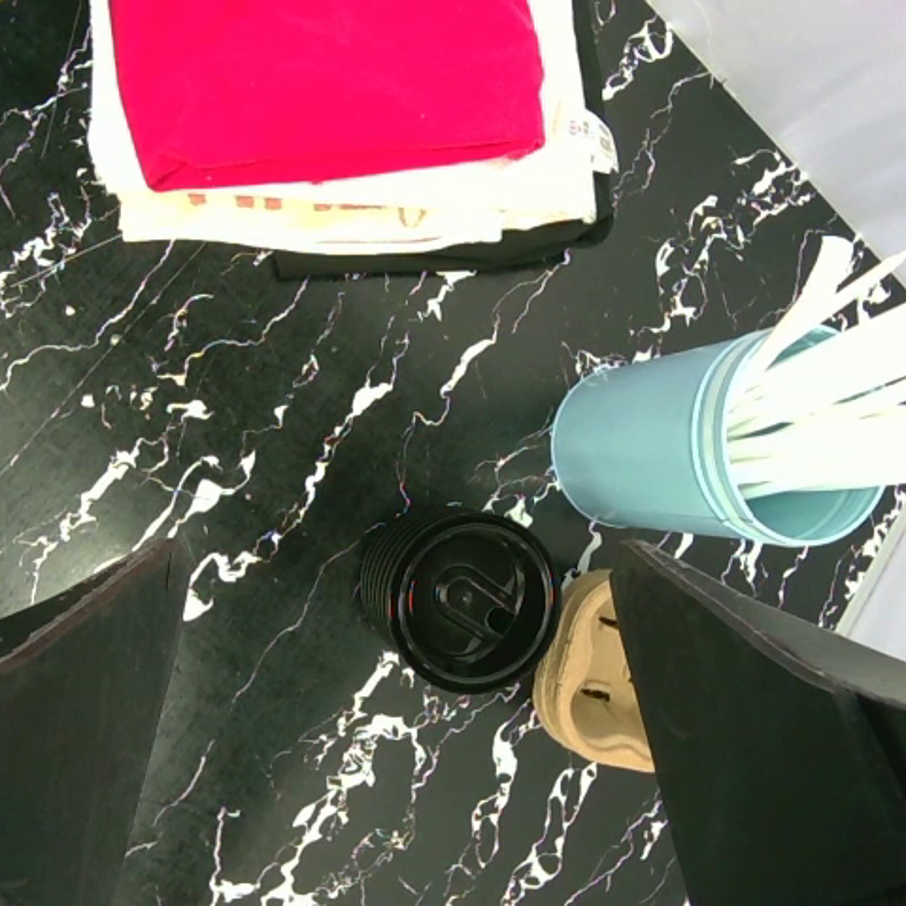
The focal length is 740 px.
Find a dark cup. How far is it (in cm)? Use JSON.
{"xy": [459, 584], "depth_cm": 37.9}
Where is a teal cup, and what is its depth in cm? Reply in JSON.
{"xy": [638, 429], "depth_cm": 39.3}
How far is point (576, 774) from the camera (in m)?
0.478
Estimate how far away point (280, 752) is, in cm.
42.1
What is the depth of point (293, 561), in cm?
42.6
